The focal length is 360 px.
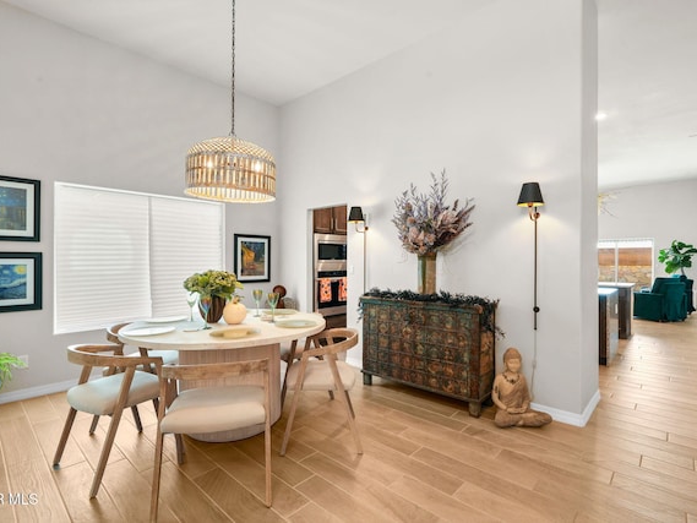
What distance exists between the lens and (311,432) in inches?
105

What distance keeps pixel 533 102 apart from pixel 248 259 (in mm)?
3820

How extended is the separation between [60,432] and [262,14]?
12.8 ft

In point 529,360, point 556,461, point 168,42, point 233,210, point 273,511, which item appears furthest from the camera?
point 233,210

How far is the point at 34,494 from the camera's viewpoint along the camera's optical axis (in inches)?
76.7

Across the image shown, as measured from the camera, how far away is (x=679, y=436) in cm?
264

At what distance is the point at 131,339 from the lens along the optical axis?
2.15 metres

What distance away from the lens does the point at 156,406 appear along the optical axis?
253 cm

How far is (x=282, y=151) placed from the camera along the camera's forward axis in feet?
17.9

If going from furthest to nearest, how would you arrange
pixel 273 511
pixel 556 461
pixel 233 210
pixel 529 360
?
1. pixel 233 210
2. pixel 529 360
3. pixel 556 461
4. pixel 273 511

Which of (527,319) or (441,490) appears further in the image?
(527,319)

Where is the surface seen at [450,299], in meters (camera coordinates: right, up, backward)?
(0.88, -0.33, -3.13)

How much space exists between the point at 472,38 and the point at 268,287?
3913 mm

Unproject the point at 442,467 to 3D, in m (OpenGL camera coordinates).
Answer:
(0.58, -1.27, -2.24)

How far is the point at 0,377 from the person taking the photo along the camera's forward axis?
9.63 feet

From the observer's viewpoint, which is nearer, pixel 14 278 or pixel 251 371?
pixel 251 371

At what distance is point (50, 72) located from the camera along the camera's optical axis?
3.45m

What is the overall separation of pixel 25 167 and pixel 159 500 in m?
3.23

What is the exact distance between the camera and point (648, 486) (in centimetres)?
205

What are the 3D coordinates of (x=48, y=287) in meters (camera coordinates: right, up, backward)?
(-2.88, -0.25, -3.43)

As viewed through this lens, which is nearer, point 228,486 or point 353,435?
point 228,486

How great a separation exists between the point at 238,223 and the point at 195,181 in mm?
2450

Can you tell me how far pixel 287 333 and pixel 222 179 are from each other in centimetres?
117
